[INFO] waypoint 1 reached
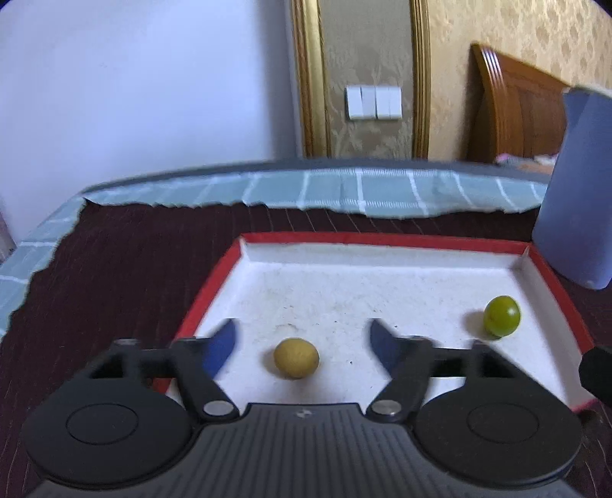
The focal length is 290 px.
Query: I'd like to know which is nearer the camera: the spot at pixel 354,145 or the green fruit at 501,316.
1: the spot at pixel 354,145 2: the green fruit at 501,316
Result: 2
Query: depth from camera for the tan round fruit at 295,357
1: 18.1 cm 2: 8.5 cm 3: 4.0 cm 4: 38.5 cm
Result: 1
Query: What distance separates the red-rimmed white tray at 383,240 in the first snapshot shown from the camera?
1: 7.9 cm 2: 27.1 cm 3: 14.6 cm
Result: 2
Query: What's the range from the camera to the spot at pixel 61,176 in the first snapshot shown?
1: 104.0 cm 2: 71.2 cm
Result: 2
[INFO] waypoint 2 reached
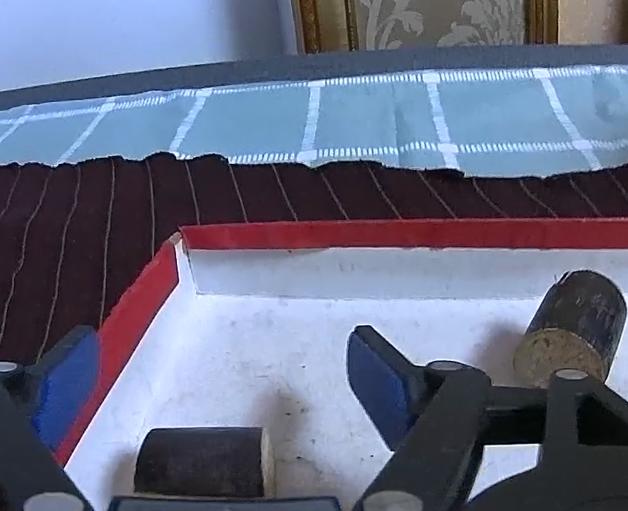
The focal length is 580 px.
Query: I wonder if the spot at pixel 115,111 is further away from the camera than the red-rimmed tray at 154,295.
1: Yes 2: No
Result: 1
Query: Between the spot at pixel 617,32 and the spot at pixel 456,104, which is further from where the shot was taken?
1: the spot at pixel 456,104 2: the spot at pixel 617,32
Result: 2
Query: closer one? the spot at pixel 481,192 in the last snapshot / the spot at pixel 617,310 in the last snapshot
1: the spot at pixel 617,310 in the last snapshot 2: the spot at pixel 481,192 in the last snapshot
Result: 1
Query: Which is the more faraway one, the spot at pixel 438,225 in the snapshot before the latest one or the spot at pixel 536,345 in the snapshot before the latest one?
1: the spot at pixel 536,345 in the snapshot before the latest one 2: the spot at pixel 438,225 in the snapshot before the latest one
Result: 2
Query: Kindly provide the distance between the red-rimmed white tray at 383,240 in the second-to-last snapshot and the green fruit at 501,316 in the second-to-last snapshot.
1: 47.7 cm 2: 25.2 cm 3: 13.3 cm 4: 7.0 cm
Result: 3
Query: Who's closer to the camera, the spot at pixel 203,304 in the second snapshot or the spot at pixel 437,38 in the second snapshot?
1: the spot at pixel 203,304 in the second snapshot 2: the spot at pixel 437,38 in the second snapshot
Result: 1
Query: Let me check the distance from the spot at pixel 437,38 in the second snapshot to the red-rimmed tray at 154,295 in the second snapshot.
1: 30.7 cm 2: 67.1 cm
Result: 2
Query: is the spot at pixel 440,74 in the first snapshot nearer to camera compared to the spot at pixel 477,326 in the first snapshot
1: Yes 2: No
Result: 2
